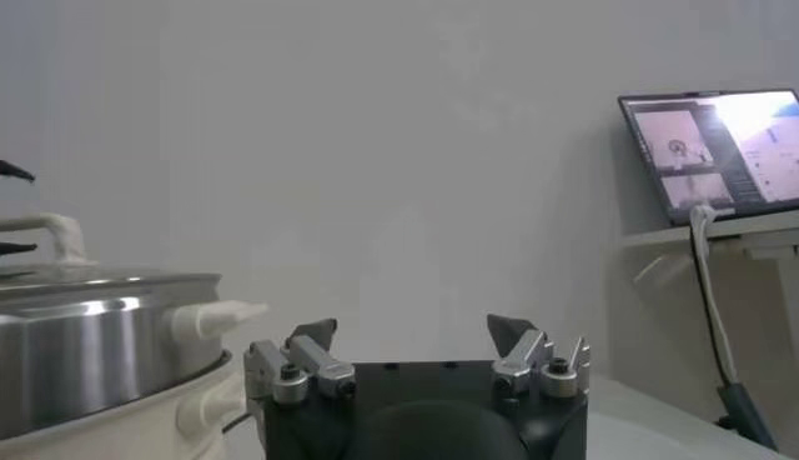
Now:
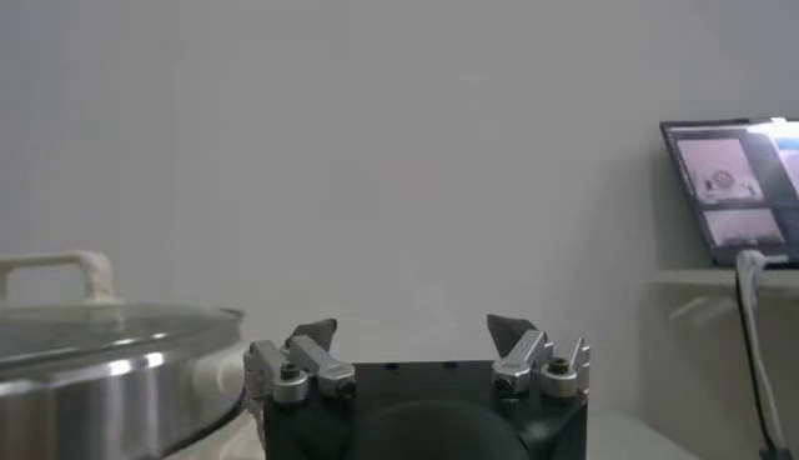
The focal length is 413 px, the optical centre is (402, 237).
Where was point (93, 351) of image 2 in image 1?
[64, 289]
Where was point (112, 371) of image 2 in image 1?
[87, 311]
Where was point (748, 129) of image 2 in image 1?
[698, 101]
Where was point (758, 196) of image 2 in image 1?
[709, 163]
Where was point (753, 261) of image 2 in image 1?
[704, 215]
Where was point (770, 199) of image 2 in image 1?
[720, 165]
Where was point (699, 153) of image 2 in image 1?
[655, 124]
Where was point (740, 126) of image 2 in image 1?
[691, 99]
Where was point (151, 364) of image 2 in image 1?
[127, 307]
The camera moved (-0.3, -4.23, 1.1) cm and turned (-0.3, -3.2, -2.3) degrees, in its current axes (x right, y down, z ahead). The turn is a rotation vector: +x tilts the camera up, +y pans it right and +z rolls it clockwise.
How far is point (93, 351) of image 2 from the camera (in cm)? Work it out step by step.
In image 1: (64, 289)
Lens distortion: small
Without the rotation = (64, 289) rotated by (0.3, 3.2, 2.3) degrees = (99, 272)
Shift in y = 272 - 351 = -79 px
Pixels from centre = 272 - 237 = 35 px
Depth = (focal length × move down - pixels from centre × move ahead) / shift = (413 × (-4.23) - 35 × 1.1) / (-79) = (-1746.99 - 38.5) / (-79) = -1785.49 / (-79) = 22.6 cm
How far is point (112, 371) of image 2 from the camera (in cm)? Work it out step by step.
In image 1: (87, 311)
Lens distortion: small
Without the rotation = (87, 311) rotated by (0.3, 3.2, 2.3) degrees = (120, 294)
Shift in y = 294 - 371 = -77 px
Pixels from centre = 294 - 237 = 57 px
Depth = (focal length × move down - pixels from centre × move ahead) / shift = (413 × (-4.23) - 57 × 1.1) / (-77) = (-1746.99 - 62.7) / (-77) = -1809.69 / (-77) = 23.5 cm
